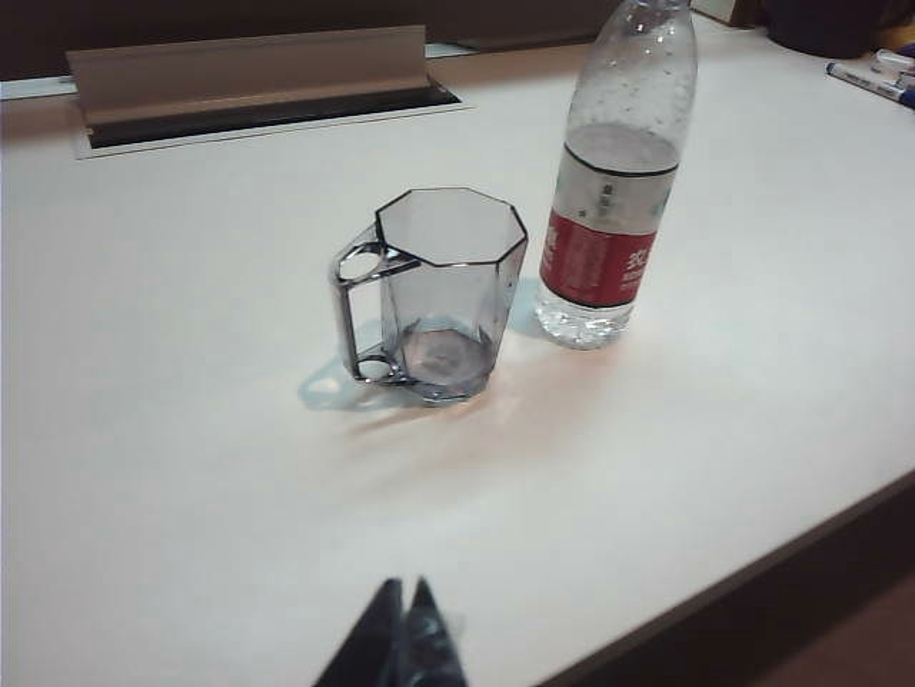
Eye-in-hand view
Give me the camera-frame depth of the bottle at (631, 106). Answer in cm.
34.6 cm
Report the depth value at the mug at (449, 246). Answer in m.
0.368 m
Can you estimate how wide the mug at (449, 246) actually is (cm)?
9.7 cm
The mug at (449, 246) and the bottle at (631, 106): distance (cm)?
12.2 cm
